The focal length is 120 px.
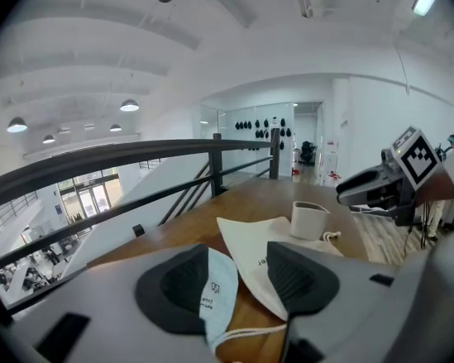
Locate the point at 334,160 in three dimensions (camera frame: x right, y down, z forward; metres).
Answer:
(2.380, -0.493, 2.191)

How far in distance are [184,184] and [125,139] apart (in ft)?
22.351

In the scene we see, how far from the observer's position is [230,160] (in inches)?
192.76

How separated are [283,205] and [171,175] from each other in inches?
81.21

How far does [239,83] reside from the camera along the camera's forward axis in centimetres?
201.8

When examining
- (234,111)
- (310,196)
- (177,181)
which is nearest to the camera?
(310,196)

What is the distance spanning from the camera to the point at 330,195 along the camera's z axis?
522mm

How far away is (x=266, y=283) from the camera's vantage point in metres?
0.180

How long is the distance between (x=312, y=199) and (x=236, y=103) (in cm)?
460.7

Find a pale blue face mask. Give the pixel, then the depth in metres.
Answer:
(219,291), 0.159 metres

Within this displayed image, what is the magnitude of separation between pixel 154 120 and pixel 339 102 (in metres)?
5.898

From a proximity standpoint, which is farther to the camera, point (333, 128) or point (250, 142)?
point (333, 128)

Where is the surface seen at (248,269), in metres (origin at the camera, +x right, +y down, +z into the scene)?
(0.040, 0.176, 0.214)

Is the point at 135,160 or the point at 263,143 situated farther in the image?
the point at 263,143

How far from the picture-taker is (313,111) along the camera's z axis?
468.7cm

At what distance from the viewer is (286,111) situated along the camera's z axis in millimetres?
3273

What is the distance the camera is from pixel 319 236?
0.253 metres

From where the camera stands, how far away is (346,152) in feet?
5.048
